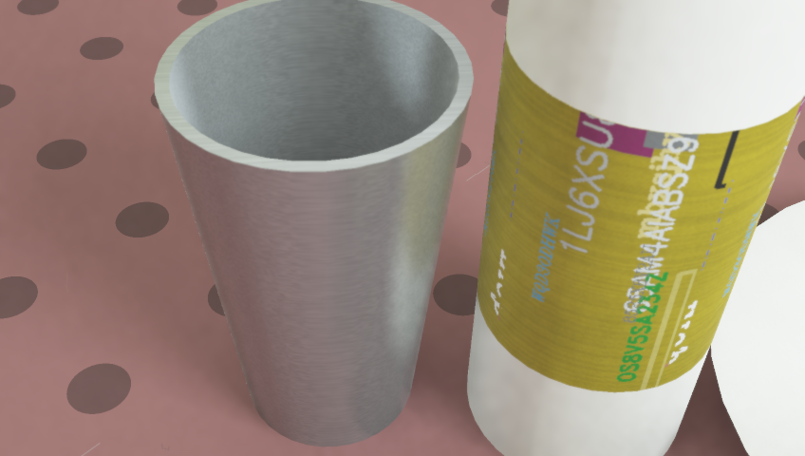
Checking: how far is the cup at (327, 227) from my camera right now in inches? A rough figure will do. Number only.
7
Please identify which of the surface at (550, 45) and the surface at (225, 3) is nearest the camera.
surface at (550, 45)
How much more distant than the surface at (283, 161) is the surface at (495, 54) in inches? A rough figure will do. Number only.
9
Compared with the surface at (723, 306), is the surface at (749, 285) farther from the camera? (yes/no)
Yes
